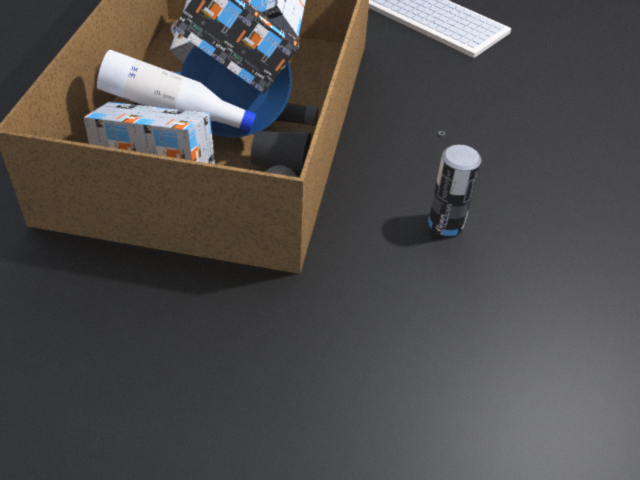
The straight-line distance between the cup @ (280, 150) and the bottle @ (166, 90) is 19 centimetres.
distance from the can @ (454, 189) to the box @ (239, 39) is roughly 38 centimetres
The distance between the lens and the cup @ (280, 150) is 109 centimetres.
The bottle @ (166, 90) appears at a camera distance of 106 centimetres.
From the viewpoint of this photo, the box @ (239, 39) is 107 centimetres away.
